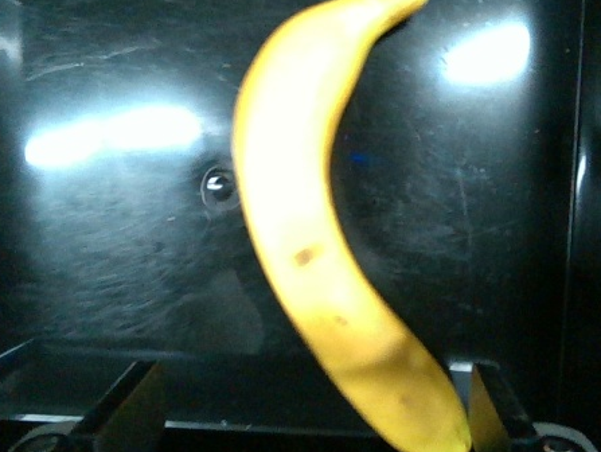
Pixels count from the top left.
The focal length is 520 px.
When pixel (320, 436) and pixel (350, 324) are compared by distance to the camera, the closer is pixel (350, 324).
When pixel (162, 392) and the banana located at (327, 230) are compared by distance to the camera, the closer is pixel (162, 392).
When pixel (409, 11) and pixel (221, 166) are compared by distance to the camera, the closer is pixel (409, 11).
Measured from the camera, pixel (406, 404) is 0.19 meters away.
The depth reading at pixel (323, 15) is 0.18 meters.
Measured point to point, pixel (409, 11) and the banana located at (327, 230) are 0.09 meters apart.
